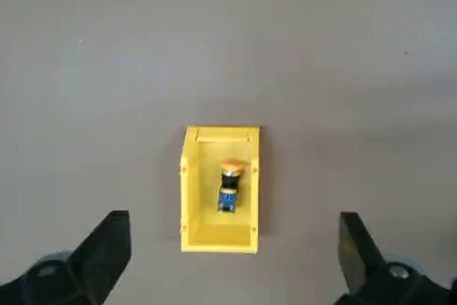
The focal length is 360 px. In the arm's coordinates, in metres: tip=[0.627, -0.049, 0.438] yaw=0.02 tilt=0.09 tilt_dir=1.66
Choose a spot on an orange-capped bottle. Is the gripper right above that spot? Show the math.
Orange-capped bottle: pixel (228, 185)
Spot straight below the gripper: (257, 123)
Offset right in the picture ≈ -0.045 m
Offset up in the picture ≈ -0.096 m
Picture right, in the arm's axes = (cos(yaw), sin(yaw)) = (cos(0.02), sin(0.02)) = (1.000, 0.020)
Picture up, in the arm's axes = (-sin(yaw), cos(yaw)) = (-0.020, 1.000)
Move = offset right × picture right + offset up × picture up = -0.045 × (1.000, 0.020) + (-0.096) × (-0.020, 1.000) = (-0.043, -0.097) m
Target = tip + move = (0.627, -0.049) + (-0.043, -0.097) = (0.584, -0.146) m
Length of the move = √((-0.043)² + (-0.097)²) = 0.106 m
Lined up (within 0.02 m)? 0.106 ≥ 0.02, so no
